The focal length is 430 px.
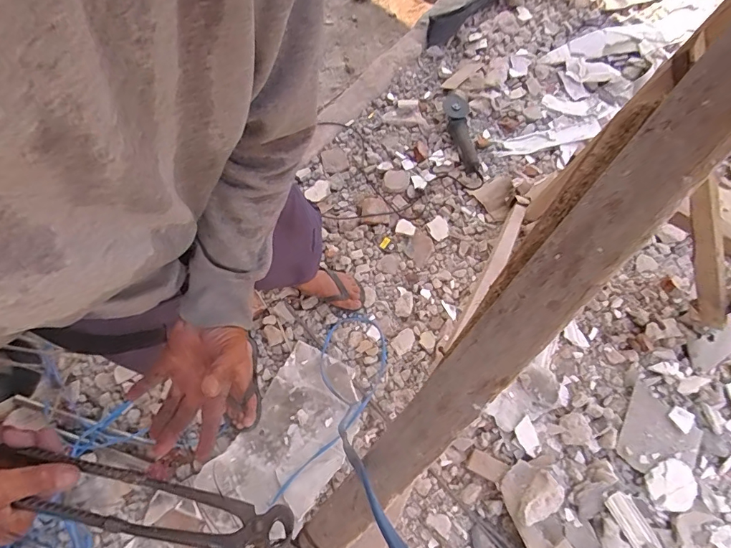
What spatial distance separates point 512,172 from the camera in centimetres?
142.4

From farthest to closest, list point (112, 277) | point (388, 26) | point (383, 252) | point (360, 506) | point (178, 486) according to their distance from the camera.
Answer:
point (388, 26) > point (383, 252) > point (178, 486) > point (360, 506) > point (112, 277)

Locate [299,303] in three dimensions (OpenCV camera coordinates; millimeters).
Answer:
(-205, 92, 1322)

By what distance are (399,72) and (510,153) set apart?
0.52 m

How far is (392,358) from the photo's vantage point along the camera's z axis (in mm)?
1262

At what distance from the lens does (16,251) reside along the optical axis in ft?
0.81

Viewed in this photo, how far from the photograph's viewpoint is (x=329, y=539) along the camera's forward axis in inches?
14.68

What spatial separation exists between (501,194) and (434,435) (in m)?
1.20

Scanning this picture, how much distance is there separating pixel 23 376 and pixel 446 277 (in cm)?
156.4

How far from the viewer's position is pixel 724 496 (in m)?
1.10

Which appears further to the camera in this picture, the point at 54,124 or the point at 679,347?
the point at 679,347

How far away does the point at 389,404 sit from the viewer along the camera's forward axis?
1220mm

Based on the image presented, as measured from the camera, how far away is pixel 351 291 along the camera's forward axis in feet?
4.23

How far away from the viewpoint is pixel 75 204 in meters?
0.27

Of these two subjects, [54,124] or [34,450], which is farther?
[34,450]

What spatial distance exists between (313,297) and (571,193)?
1.06 meters

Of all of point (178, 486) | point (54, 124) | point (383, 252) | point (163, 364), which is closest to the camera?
point (54, 124)

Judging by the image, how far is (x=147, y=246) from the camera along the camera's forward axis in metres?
0.33

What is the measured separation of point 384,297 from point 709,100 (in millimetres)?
1124

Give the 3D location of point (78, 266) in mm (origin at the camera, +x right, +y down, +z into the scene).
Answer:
(-190, -5, 283)

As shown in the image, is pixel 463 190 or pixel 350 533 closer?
pixel 350 533

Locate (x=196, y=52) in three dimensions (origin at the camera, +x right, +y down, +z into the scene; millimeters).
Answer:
(-101, -132, 254)

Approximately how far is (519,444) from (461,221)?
0.68 meters
